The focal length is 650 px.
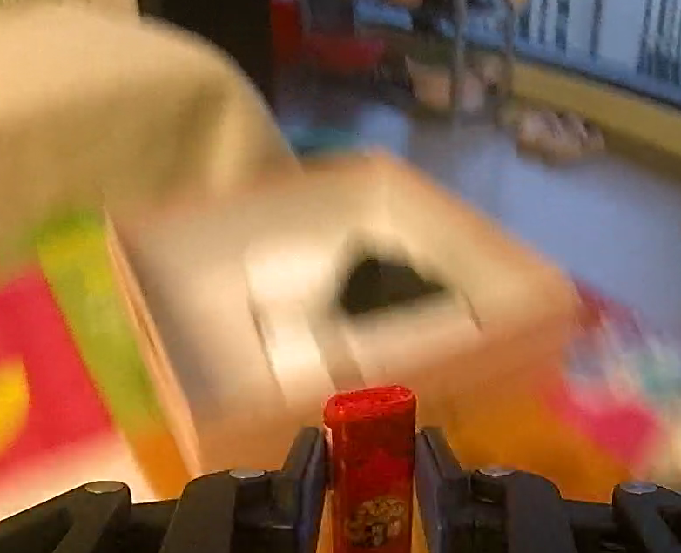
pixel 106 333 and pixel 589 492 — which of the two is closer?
pixel 589 492

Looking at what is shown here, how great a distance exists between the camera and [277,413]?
9.83 inches

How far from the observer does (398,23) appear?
2.741 m

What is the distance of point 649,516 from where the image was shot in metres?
0.083

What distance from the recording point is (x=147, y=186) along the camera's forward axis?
522 millimetres

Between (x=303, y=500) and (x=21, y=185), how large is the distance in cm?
44.1

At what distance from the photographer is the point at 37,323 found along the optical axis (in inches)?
15.82

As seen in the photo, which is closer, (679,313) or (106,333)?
(106,333)

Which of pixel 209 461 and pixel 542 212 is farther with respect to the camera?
pixel 542 212

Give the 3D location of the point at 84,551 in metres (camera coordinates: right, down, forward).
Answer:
(-0.033, 0.035, 0.074)

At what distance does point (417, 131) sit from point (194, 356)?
200.5 centimetres

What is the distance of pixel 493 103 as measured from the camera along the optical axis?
238.7cm

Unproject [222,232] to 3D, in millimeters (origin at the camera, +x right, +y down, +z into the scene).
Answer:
(-77, -29, 422)

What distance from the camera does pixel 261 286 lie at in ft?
1.196

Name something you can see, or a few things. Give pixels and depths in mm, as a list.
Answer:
- red lighter (368, 478): 126 mm

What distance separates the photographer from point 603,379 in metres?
0.347

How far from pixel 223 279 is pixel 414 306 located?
143mm

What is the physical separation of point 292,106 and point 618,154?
1.260 m
